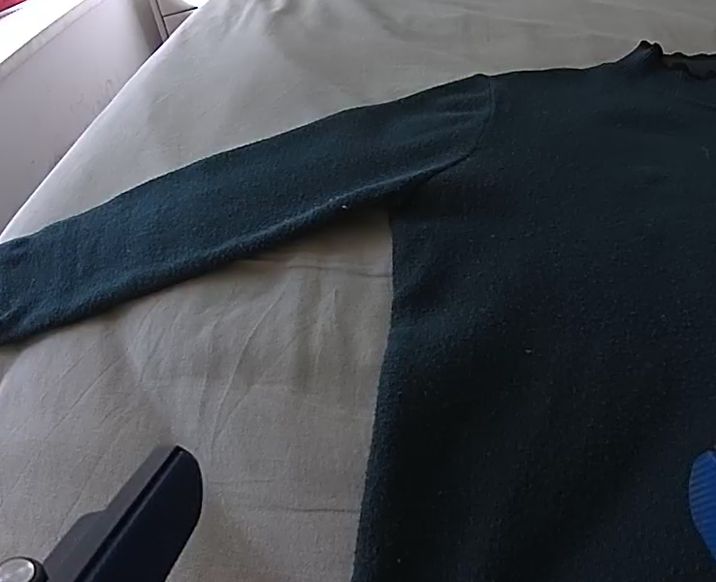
**Question:** Work out how far the surface at (305, 73) is from the surface at (652, 336).
**Answer:** About 0.423 m.

**Question:** Work out how far the surface at (428, 128) is from the surface at (702, 430).
**Answer:** About 0.261 m.

**Question:** Work out how far the surface at (494, 81) is from the surface at (6, 533).
**Answer:** About 0.433 m.

**Question:** Which lies at a shorter distance from the camera: the surface at (702, 430) or the surface at (652, 336)?
**Answer:** That's the surface at (702, 430).

**Question:** What's the distance to the surface at (305, 73) from the camera position?
**Answer:** Looks like 0.548 m.

**Question:** The surface at (494, 81) vs the surface at (175, 350): is the first one nearer the camera? Reply YES or NO.
**Answer:** NO

**Question:** Give me the range from the camera to the surface at (6, 533).
**Answer:** Close to 0.235 m.

